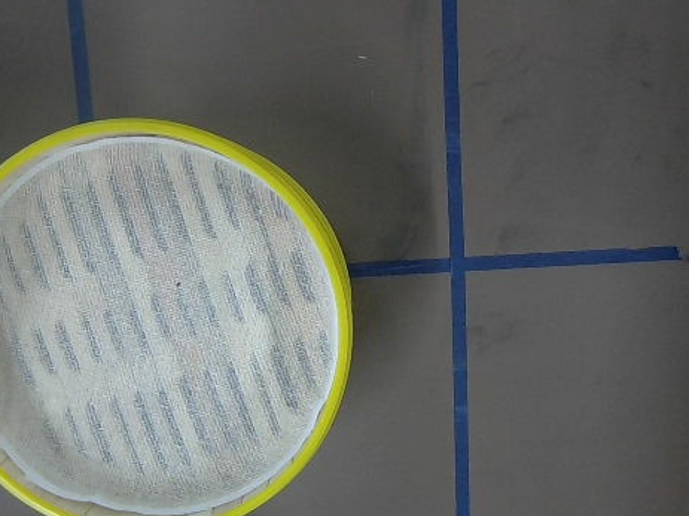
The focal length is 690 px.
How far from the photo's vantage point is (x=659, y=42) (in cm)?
45.5

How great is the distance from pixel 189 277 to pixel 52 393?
10.3cm

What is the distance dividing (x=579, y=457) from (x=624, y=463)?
0.03m

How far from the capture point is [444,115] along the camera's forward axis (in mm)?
461

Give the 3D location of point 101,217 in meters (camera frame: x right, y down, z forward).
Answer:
(-0.133, -0.022, 0.382)

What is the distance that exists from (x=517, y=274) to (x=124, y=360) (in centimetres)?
26.1

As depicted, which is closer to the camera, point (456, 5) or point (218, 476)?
point (218, 476)

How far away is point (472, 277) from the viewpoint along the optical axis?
471mm

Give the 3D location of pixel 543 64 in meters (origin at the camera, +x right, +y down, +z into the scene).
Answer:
(0.132, -0.128, 0.457)

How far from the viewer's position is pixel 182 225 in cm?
38.3

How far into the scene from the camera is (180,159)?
378 millimetres

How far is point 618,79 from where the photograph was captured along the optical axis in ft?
1.50

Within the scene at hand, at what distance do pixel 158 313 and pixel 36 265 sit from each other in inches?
2.80

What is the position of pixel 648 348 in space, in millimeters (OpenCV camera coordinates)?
(213, 64, 476)

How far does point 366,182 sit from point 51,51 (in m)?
0.22

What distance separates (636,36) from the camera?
455mm

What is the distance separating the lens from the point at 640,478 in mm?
486

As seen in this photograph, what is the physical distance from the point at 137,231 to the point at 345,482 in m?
0.23

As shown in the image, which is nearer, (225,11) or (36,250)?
(36,250)

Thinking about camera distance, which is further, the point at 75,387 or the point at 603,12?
the point at 603,12

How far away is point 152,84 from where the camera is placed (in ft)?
1.51
